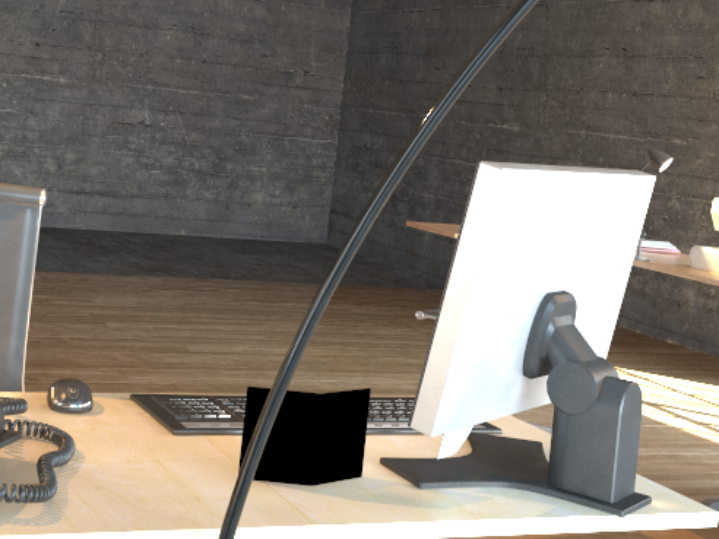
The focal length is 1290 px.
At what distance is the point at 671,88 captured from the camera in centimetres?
799

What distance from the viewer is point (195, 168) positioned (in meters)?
11.3

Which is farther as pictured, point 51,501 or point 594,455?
point 594,455

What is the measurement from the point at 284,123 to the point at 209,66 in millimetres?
895

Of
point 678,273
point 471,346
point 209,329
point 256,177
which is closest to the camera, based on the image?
point 471,346

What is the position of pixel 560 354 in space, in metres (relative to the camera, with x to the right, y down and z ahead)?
(0.24, 0.10, 1.61)

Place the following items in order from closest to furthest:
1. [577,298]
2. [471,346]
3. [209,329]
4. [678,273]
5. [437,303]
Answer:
[471,346] < [577,298] < [678,273] < [209,329] < [437,303]

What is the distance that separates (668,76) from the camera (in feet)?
26.3

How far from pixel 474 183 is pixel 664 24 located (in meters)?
6.99

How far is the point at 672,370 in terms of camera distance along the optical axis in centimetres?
704

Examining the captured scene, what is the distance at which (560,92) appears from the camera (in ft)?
29.4

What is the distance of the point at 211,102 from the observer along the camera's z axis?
11285mm

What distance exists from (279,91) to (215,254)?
79.9 inches

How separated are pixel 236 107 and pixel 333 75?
1015 mm

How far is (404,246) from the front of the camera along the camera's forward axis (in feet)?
35.4

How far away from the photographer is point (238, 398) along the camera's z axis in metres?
1.86

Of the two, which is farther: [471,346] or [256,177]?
[256,177]

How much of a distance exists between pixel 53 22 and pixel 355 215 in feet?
10.3

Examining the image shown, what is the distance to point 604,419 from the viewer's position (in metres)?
1.58

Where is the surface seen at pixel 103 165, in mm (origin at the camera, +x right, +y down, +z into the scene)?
(-2192, -871, 10928)

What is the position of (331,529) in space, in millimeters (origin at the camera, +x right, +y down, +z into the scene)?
(-32, 265, 1400)

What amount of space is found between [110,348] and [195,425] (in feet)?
13.8
